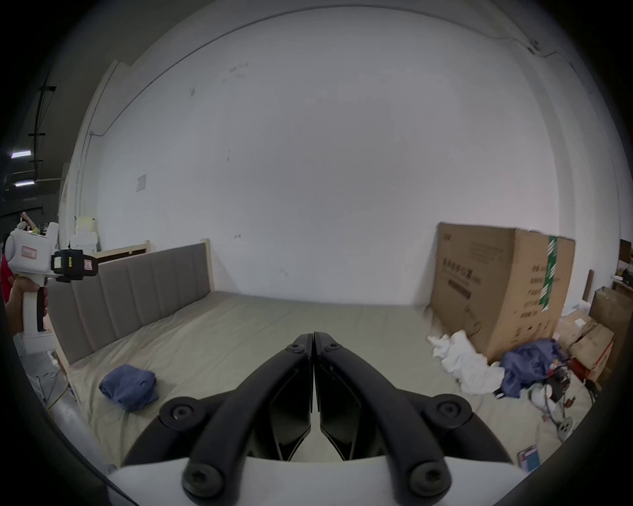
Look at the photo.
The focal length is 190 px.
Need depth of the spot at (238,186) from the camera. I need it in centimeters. Somewhere near 112.6 cm.
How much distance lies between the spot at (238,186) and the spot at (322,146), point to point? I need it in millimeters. I'd say 598 mm.
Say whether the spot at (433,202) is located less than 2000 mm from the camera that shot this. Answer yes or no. Yes.
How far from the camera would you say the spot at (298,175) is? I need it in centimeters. The depth is 104.2 cm.
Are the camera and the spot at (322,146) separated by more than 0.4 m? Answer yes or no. Yes.
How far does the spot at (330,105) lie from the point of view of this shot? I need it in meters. It's roughly 0.923 m from the lens.
